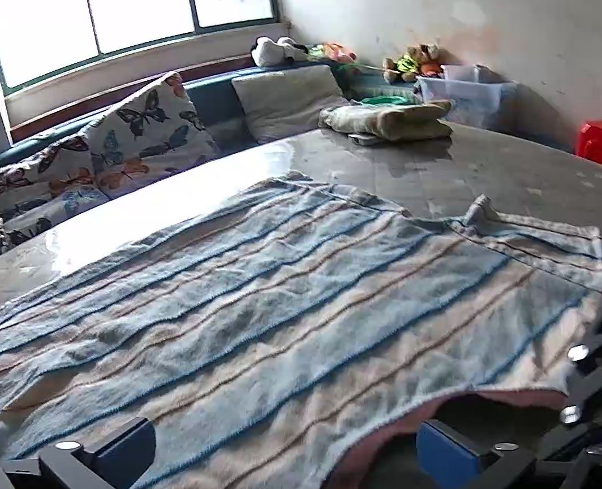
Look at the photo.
As far as I can tell, pixel (63, 16) is 2.2 metres from the camera.
The distance from the camera to pixel (45, 223) is 1.5 metres.
The camera is separated from pixel (44, 151) by 1.6 metres.
In this photo, of pixel (21, 219) and pixel (248, 177), the more distant one is pixel (21, 219).
The range from the camera to pixel (183, 130) is 1.9 metres.
As the crow flies, pixel (171, 130) to pixel (248, 177) is 1.5 metres.
As far as I can tell, pixel (171, 130) is 1.9 metres from the camera.
